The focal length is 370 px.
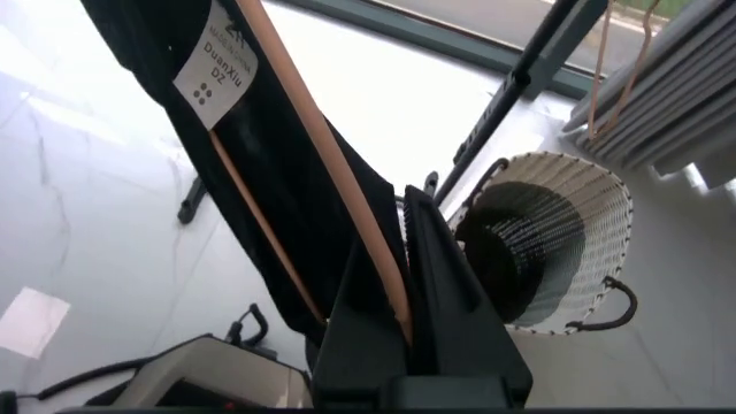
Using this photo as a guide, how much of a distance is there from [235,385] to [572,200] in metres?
0.96

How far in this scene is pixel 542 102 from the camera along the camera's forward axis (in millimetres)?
1520

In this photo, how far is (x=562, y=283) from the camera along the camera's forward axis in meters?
0.99

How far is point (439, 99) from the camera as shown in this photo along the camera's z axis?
1.48m

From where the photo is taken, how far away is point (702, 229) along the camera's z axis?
1.39 metres

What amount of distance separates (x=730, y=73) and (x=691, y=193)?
571 mm

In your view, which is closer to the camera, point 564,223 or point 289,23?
point 564,223

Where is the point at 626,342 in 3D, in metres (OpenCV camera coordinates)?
(0.885, 0.464, 1.229)

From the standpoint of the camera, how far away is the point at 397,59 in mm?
1534

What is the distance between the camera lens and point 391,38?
1.57 metres

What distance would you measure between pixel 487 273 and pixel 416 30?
101.4cm

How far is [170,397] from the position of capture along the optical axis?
69.4 centimetres

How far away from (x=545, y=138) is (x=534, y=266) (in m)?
0.58

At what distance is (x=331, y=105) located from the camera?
56.88 inches

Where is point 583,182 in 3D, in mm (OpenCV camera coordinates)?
(571, -59, 956)

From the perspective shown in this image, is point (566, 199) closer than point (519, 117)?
Yes

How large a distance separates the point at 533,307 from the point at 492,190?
35.4 centimetres

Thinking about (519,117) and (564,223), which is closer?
(564,223)

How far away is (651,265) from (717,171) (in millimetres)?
451

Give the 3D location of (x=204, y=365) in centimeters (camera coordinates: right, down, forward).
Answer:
(-32.5, 32.5, 74.4)

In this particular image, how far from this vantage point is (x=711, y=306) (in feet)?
4.23
